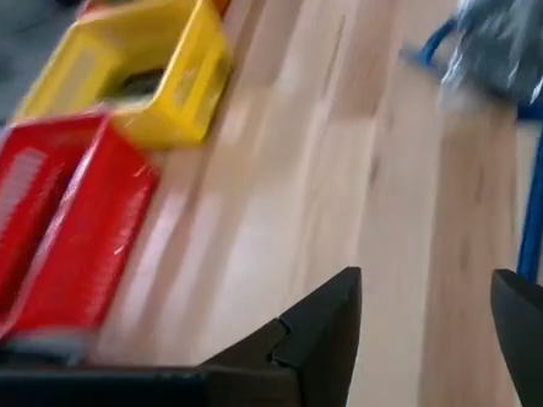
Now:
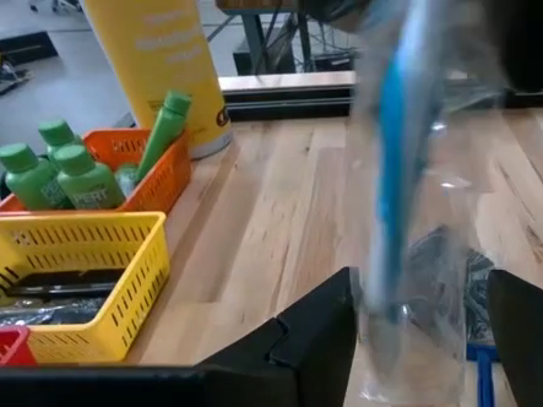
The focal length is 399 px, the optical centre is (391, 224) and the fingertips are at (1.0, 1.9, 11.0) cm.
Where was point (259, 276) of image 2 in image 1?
[315, 52]
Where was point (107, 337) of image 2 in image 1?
[177, 115]
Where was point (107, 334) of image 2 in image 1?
[175, 111]
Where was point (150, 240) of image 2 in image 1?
[194, 18]
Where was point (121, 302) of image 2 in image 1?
[183, 79]
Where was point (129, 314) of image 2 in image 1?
[196, 95]
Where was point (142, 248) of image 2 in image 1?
[188, 26]
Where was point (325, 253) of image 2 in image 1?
[383, 19]
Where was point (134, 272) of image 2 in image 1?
[186, 50]
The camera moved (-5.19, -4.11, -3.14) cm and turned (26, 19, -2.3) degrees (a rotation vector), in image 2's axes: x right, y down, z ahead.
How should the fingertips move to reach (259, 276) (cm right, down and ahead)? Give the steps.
Same point in image 1: (315, 52)
Lens distortion: small
With the camera's turn undone = (315, 52) rotated by (-26, -19, 2.3) degrees = (179, 230)
Parallax in x = 179 − 259 = -80 px
Pixels from centre = 179 − 391 = -212 px
Depth = (focal length × move right − pixels from centre × move ahead) / parallax = (399 × (-5.19) − (-212) × (-3.14)) / (-80) = (-2070.81 − 665.68) / (-80) = -2736.49 / (-80) = 34.2 cm
Right of the camera = (x − centre x) × depth / focal length = (259 − 391) × 34.2 / 399 = -11.3 cm
Down from the camera = (y − centre y) × depth / focal length = (276 − 224) × 34.2 / 399 = 4.5 cm
Offset = (right, down, depth) − fingertips = (-11.3, 4.5, 34.2) − (1.0, 1.9, 11.0) = (-12.3, 2.6, 23.2) cm
Between the fingers? no
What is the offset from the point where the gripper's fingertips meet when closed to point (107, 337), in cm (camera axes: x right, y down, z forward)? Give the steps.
Same point in image 1: (177, 115)
Lens distortion: small
With the camera's turn undone = (177, 115) rotated by (-26, -19, 2.3) degrees = (-27, 283)
Parallax in x = -27 − 107 = -134 px
Pixels from centre = -27 − 391 = -418 px
Depth = (focal length × move right − pixels from centre × move ahead) / parallax = (399 × (-5.19) − (-418) × (-3.14)) / (-134) = (-2070.81 − 1312.52) / (-134) = -3383.33 / (-134) = 25.2 cm
Right of the camera ≈ -18.2 cm
Down from the camera ≈ 7.3 cm
Offset = (right, down, depth) − fingertips = (-18.2, 7.3, 25.2) − (1.0, 1.9, 11.0) = (-19.2, 5.4, 14.2) cm
Between the fingers? no
